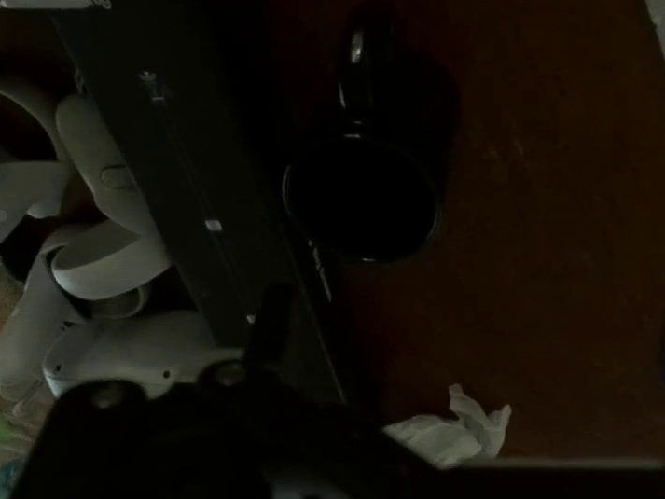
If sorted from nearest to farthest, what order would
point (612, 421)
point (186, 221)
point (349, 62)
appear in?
point (349, 62), point (186, 221), point (612, 421)

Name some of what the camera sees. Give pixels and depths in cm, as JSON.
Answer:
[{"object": "long black box", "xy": [196, 174], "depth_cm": 39.3}, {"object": "cup", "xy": [362, 199], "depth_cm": 36.9}]

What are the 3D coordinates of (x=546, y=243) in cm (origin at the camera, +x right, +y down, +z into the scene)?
(14.3, -0.4, 45.3)

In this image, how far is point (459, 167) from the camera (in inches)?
16.98

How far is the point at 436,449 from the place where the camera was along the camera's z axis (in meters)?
0.595

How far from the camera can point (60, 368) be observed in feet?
1.816

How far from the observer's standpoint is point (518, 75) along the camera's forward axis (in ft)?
1.246

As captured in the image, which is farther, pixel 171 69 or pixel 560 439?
pixel 560 439

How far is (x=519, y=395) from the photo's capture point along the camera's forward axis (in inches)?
22.22

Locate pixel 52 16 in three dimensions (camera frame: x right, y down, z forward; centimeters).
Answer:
(-13.8, -11.5, 33.9)

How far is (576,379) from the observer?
0.535 meters

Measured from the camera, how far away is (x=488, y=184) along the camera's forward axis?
433 millimetres

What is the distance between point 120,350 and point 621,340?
379 mm

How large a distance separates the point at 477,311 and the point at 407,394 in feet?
0.420

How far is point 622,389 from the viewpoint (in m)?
0.528

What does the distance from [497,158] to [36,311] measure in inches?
14.27

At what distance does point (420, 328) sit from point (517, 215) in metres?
0.139

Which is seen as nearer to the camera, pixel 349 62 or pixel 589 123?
pixel 349 62
